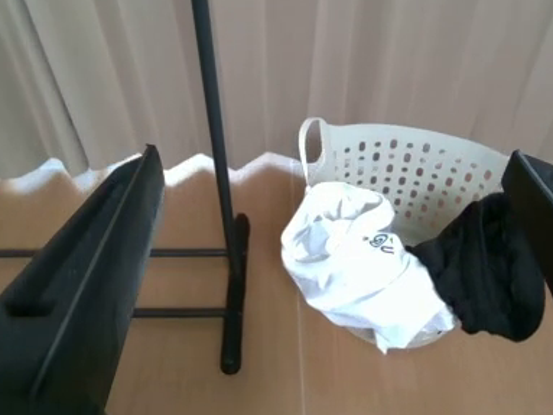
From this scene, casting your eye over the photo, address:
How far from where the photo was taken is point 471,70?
1152 mm

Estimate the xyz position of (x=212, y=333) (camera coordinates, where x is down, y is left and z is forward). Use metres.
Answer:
(0.267, 0.133, 1.017)

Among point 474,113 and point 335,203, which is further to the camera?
point 474,113

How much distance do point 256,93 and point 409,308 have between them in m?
0.72

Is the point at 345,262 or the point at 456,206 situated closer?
the point at 345,262

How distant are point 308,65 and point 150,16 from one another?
378mm

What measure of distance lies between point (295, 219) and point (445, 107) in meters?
0.66

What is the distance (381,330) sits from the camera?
77.5 centimetres

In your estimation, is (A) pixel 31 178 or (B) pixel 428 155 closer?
(B) pixel 428 155

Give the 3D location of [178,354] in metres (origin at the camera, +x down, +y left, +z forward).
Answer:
(0.302, 0.199, 0.985)

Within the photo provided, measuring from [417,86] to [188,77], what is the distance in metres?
0.59

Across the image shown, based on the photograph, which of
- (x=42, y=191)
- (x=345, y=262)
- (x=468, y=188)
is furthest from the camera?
(x=42, y=191)

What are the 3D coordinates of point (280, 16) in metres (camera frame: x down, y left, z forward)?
(-0.442, -0.012, 1.066)

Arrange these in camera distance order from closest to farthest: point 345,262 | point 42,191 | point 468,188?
1. point 345,262
2. point 468,188
3. point 42,191

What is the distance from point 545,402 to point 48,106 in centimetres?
126.8

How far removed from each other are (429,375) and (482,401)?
4.26 inches

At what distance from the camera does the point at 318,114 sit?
1240 millimetres

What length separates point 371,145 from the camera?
1.01 m

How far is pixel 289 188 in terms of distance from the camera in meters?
1.32

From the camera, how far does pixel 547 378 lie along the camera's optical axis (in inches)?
36.58

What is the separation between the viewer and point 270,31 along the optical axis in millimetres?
1105

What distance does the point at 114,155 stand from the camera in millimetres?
1321

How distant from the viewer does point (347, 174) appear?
1.03 m
